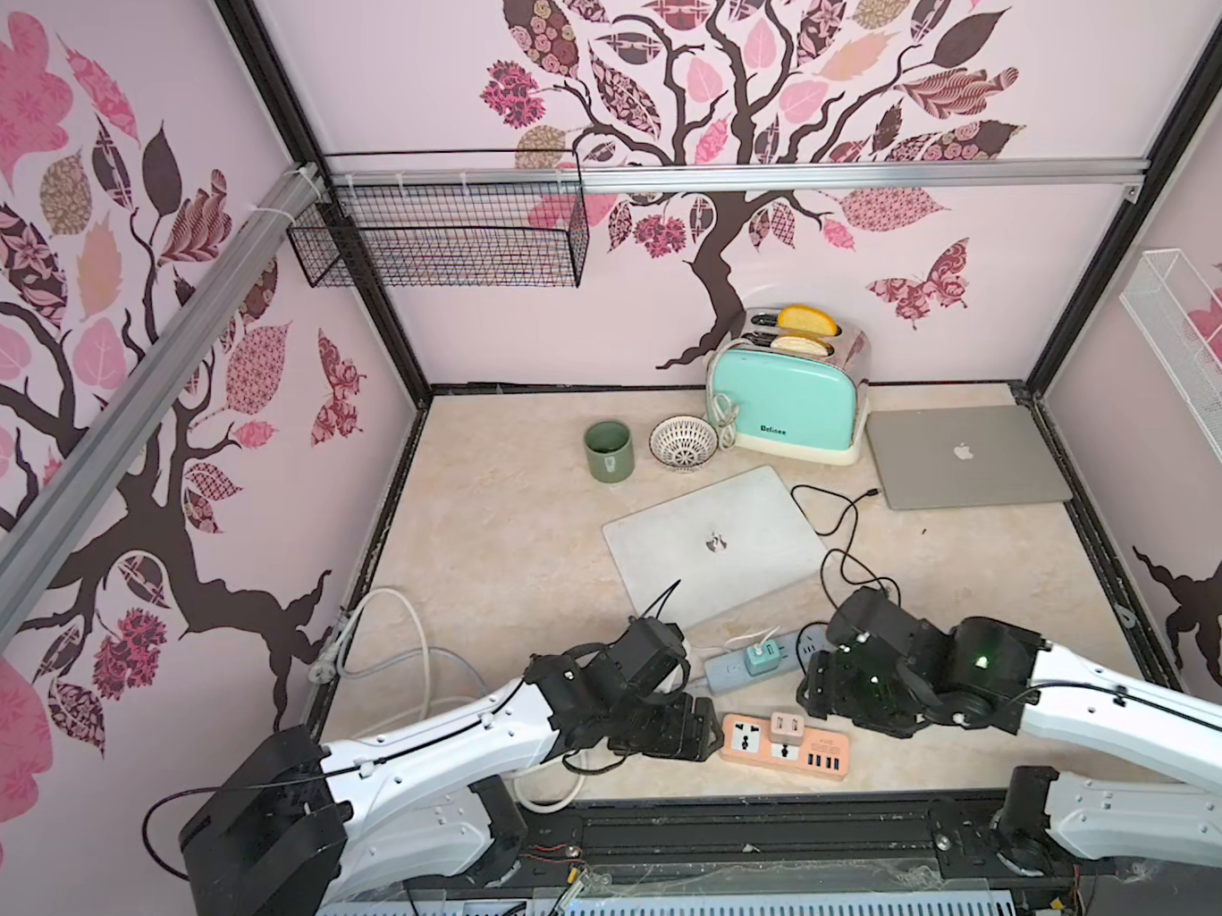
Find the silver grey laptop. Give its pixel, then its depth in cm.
(924, 458), 111.5 cm
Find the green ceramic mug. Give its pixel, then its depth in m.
(610, 444), 1.077 m
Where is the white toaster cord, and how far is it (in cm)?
(725, 415), 104.5 cm
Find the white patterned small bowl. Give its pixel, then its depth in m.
(682, 442), 1.132 m
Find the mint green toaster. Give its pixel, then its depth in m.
(796, 393), 1.022 m
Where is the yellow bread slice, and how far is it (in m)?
(792, 319), 1.072 m
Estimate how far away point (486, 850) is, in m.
0.630
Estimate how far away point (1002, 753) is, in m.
0.823
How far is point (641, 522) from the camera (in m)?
1.038
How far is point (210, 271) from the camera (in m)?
0.739
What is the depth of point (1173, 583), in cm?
93.7
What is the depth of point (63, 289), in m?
0.574
